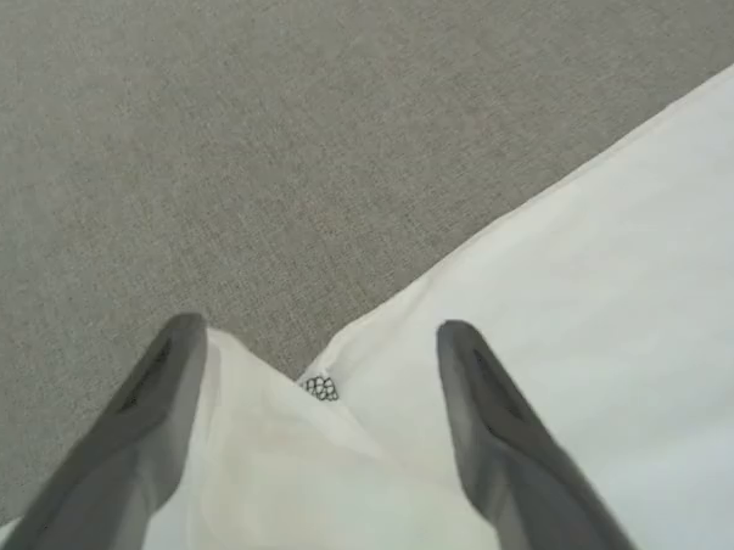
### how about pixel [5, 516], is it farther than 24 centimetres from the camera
No

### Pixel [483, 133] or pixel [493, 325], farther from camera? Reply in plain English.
Pixel [483, 133] is farther.

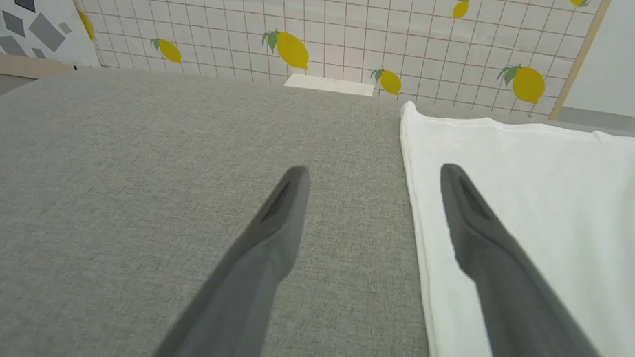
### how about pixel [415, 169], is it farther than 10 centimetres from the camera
Yes

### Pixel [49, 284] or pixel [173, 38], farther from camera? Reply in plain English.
Pixel [173, 38] is farther.

